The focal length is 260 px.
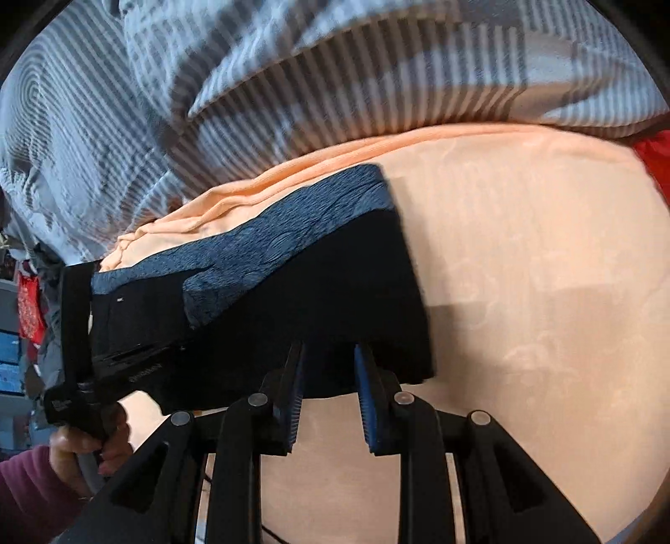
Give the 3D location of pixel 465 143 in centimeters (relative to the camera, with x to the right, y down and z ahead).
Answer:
(12.1, -12.7, 18.0)

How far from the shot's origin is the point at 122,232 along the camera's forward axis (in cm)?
34.4

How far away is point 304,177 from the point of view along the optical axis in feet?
0.790

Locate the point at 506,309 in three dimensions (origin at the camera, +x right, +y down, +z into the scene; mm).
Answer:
(116, 15, 139)

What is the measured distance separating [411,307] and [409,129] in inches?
6.72

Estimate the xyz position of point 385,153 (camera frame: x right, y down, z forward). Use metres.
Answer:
(0.052, -0.122, 0.211)

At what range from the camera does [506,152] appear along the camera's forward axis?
0.161 meters

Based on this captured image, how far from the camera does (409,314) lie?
144mm

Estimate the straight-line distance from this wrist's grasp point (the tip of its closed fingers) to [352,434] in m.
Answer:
0.073

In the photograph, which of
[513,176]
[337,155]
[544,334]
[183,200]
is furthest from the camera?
[183,200]

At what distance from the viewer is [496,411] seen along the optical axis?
4.90 inches

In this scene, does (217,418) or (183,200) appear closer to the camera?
(217,418)

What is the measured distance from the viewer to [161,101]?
15.4 cm

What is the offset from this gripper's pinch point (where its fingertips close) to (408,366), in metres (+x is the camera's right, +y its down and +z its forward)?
(0.044, 0.010, 0.008)

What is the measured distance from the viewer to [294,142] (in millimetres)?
217

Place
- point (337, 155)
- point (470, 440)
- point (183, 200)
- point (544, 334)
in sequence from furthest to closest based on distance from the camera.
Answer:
point (183, 200)
point (337, 155)
point (544, 334)
point (470, 440)

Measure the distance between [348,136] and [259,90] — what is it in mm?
94

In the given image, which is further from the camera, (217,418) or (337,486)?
(337,486)

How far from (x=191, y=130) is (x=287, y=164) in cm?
11.2

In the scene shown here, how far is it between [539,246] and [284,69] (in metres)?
0.231

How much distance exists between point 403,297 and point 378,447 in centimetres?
9.6

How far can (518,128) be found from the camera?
0.153 m

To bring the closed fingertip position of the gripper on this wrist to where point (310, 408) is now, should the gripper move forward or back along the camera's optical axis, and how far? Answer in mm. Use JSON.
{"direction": "forward", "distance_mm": 46}

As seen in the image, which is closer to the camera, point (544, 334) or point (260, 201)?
point (544, 334)

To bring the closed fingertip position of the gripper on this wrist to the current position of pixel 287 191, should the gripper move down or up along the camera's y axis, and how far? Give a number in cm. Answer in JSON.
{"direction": "up", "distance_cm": 13.4}

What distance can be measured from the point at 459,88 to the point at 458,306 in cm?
17.1

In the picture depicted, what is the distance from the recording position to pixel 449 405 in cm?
13.9
